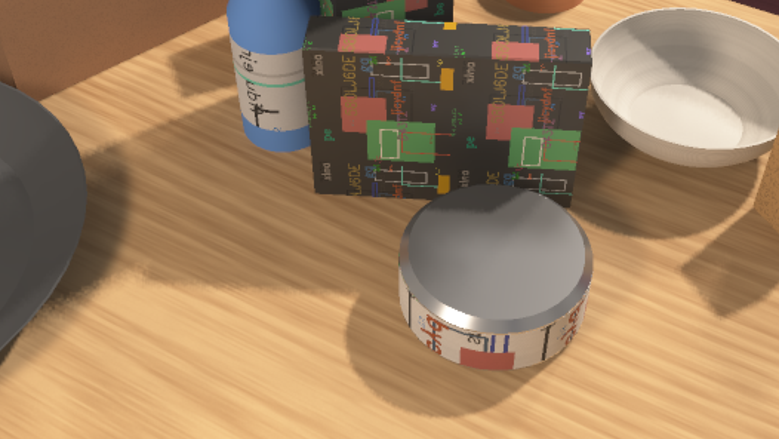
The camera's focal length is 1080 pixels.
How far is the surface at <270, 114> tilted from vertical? 0 deg
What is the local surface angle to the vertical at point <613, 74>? 45 deg
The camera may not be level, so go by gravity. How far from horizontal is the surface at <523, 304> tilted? 0 deg
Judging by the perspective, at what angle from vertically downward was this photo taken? 42 deg
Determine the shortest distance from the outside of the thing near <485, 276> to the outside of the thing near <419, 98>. 16 millimetres
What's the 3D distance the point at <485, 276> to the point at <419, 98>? 88 millimetres
